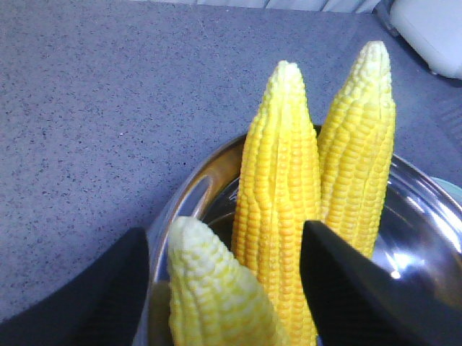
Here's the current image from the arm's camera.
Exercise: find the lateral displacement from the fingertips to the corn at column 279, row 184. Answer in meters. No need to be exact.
right by 0.03

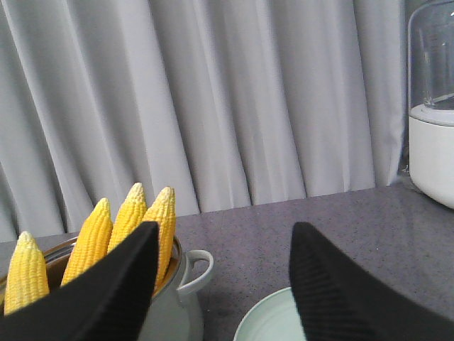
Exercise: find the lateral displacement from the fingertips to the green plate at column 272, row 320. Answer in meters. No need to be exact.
right by 0.06

